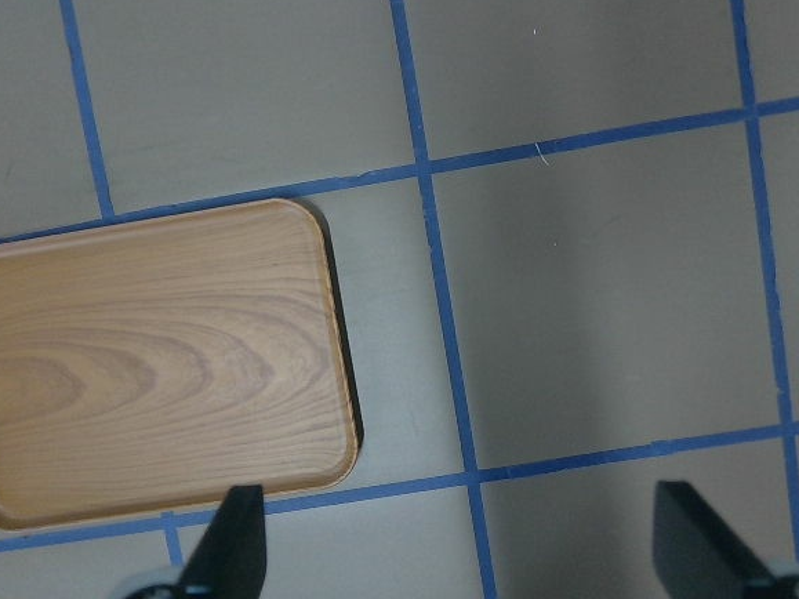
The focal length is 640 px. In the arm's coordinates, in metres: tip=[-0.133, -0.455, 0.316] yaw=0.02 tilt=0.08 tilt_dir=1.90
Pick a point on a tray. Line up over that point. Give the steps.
Tray: pixel (151, 365)
Where the gripper would land: (436, 330)
Error right in the image ≈ -0.221 m
Error up in the image ≈ -0.023 m
Image right, in the arm's axes = (cos(yaw), sin(yaw)) = (cos(0.02), sin(0.02)) = (1.000, 0.020)
Image up, in the arm's axes = (-sin(yaw), cos(yaw)) = (-0.020, 1.000)
Move = error right · image right + error up · image up = -0.221 · (1.000, 0.020) + (-0.023) · (-0.020, 1.000) = (-0.221, -0.027) m
Target = tip + move = (-0.133, -0.455) + (-0.221, -0.027) = (-0.354, -0.482) m
Distance to move = √((-0.221)² + (-0.027)²) = 0.223 m
Lined up already (within 0.02 m)? 0.223 ≥ 0.02, so no
